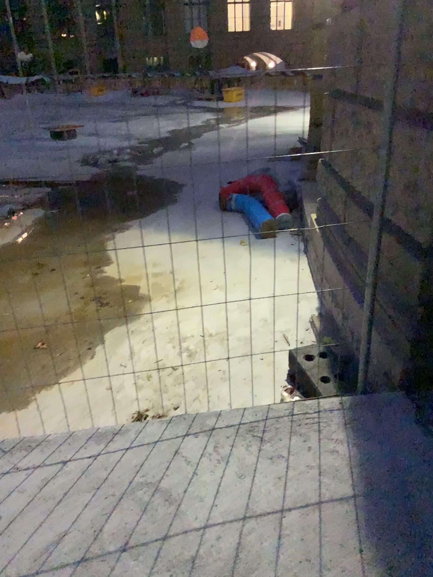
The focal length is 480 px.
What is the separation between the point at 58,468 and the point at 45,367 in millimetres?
1241

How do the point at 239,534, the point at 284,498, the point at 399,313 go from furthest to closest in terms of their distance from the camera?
the point at 399,313, the point at 284,498, the point at 239,534

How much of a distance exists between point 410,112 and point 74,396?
2.14 metres

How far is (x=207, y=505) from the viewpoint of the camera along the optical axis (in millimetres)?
1671

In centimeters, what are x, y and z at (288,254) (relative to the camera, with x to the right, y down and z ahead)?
(67, -25, 441)

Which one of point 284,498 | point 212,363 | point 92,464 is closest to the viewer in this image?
point 284,498

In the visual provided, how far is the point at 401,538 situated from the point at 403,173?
58.5 inches

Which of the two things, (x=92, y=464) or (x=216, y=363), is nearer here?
(x=92, y=464)

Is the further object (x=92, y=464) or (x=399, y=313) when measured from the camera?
(x=399, y=313)

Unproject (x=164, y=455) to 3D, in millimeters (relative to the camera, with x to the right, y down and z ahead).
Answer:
(-202, 687, 1899)

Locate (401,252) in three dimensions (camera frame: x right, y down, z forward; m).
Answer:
(0.87, -0.14, 2.24)

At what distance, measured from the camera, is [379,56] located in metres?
2.32

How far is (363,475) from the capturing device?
1.74 metres

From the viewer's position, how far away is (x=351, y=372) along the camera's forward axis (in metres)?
2.66

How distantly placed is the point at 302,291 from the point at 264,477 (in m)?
2.20

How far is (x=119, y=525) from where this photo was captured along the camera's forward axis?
1.63 meters

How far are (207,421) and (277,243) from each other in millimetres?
2824

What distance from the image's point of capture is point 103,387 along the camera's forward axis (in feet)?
8.60

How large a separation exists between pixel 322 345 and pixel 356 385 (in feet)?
0.93

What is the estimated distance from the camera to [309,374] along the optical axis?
7.95 feet

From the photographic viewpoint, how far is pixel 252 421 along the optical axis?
6.70 ft

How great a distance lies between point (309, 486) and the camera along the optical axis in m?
1.71

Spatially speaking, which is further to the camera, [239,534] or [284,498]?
[284,498]
